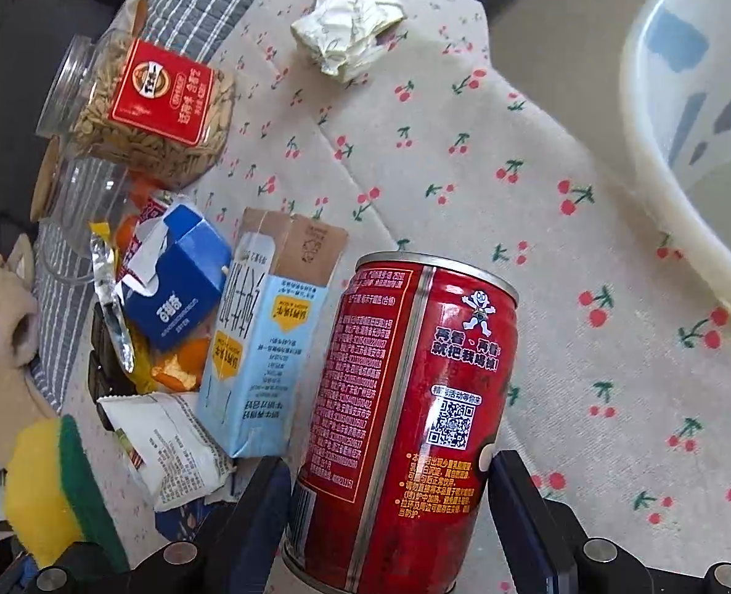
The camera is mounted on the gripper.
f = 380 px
### Farther one, the red can seen at 405,418 or the white snack wrapper seen at 167,443? Tell me briefly.
The white snack wrapper is deeper.

### Work out whether the cherry-print cloth seen at 605,418 or the pale blue milk carton seen at 260,357 is the more distant one. Tell me briefly.
The more distant is the pale blue milk carton.

### How much distance lies between the cherry-print cloth seen at 605,418 and the white snack wrapper seen at 167,443, point to point? Tell me briefly.
Estimated: 21.9 centimetres.

### How far from the camera would you say the spot at pixel 347,192 is? Tell me briefly.
The spot at pixel 347,192 sits about 22.0 centimetres away.

### How far is it from the blue tissue box seen at 174,295 over to the red can seen at 405,418? Tell me briefly.
Just about 21.1 centimetres.

### Tell me the distance from the viewpoint to the blue tissue box seen at 174,295. Tell me briefly.
About 25.9 centimetres.

